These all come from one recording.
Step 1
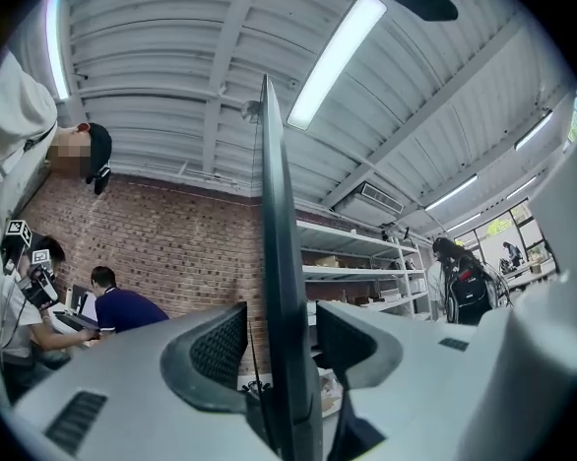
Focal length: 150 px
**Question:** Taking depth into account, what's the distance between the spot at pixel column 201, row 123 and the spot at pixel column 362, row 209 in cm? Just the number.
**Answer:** 264

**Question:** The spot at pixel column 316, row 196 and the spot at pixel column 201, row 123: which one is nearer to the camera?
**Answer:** spot at pixel column 201, row 123

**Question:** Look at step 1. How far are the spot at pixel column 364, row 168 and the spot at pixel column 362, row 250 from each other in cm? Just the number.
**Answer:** 118

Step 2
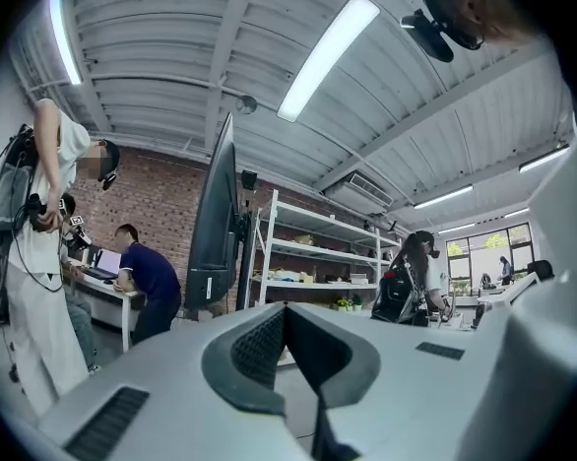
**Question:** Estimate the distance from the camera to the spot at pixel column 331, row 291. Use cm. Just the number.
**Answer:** 237

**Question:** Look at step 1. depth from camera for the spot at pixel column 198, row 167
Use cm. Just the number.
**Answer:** 188

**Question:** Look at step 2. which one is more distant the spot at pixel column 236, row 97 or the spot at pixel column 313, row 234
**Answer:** spot at pixel column 313, row 234

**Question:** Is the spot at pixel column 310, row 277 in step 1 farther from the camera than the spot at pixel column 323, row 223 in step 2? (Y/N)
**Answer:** N.

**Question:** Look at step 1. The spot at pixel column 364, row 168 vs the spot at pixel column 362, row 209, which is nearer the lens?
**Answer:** spot at pixel column 364, row 168

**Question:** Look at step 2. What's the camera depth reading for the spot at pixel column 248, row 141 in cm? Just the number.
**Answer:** 196

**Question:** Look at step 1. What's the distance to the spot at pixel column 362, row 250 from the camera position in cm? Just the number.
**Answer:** 212

